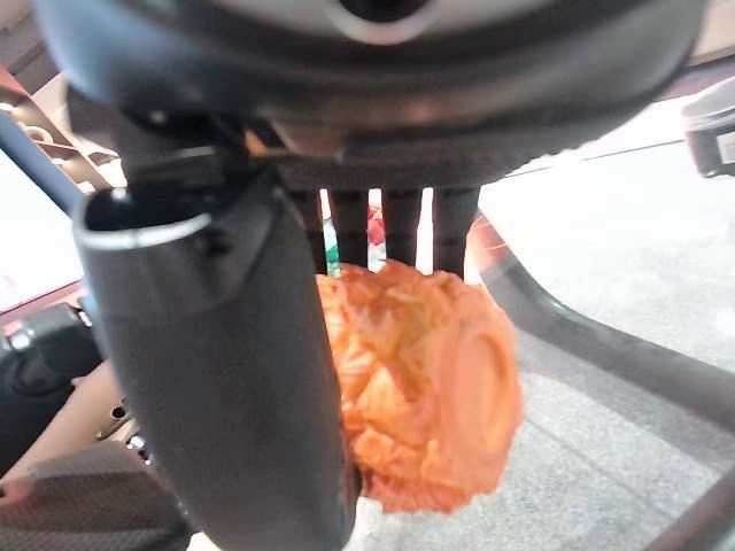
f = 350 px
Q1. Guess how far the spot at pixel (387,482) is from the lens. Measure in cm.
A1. 9.7 cm

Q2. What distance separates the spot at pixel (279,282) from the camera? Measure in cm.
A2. 5.5 cm

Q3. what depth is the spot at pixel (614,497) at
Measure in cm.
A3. 9.4 cm

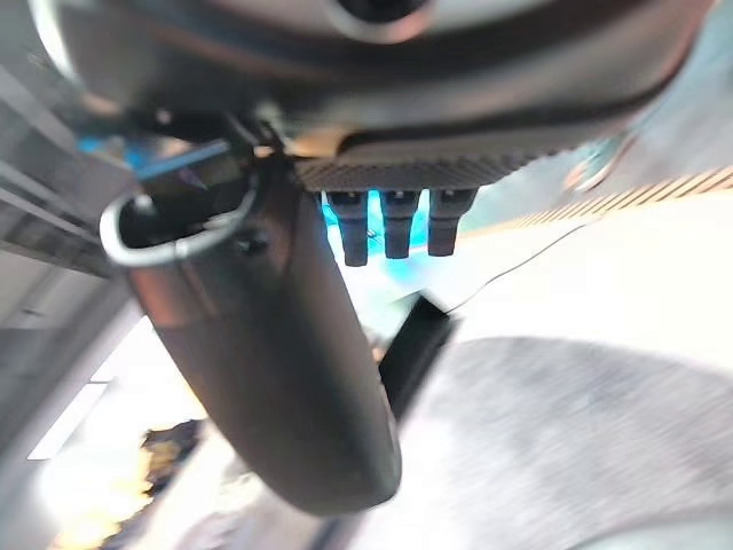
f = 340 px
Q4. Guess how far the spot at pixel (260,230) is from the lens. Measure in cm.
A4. 5.0 cm

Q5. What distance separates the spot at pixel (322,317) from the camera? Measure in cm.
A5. 6.2 cm

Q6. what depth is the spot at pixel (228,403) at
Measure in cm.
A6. 6.2 cm

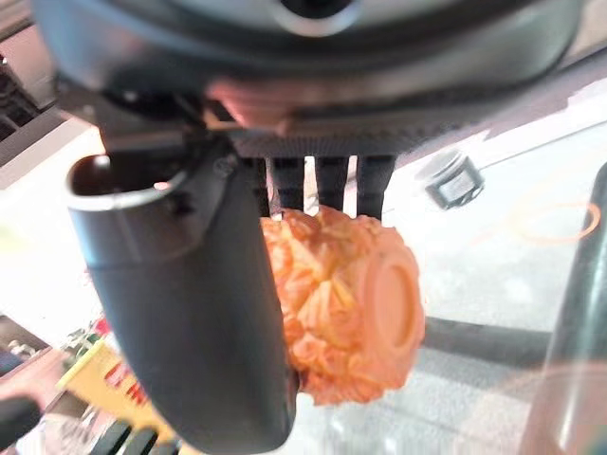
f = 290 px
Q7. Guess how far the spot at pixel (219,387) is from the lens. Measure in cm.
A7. 6.0 cm

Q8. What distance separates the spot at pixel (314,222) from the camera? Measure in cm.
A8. 10.2 cm

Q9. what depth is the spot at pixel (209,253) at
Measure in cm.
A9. 5.1 cm

